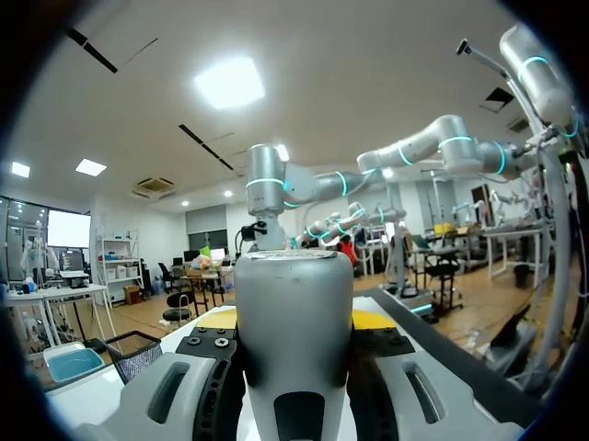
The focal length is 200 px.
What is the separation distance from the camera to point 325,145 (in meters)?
3.172

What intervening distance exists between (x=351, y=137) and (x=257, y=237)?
3057 mm

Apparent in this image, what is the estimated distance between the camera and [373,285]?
3311 millimetres

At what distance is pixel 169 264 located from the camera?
467.0 centimetres

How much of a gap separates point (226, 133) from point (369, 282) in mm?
3649

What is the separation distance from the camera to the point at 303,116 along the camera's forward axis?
2.292 metres

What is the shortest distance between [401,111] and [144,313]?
5240 millimetres

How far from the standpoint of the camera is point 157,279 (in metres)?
4.070

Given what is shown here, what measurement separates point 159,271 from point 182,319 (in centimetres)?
393.9

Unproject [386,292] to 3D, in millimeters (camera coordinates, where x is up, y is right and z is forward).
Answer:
(-252, 335, 669)

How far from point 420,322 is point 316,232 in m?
1.370

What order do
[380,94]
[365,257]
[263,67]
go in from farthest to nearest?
[365,257] → [380,94] → [263,67]

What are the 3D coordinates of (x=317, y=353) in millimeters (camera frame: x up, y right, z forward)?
(-49, 7, 65)

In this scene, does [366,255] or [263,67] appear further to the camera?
[366,255]

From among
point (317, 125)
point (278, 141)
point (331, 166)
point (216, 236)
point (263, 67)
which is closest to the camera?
point (263, 67)

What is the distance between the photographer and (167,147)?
2.258 metres

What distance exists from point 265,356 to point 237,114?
2.554m

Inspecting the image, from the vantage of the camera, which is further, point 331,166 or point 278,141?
point 331,166

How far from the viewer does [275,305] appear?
2.60 inches

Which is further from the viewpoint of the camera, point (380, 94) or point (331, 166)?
point (331, 166)

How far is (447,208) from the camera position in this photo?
381.3 centimetres

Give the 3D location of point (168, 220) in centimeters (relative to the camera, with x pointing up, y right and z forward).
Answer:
(18.8, -385.5, 485.1)

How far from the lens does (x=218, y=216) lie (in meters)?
5.167
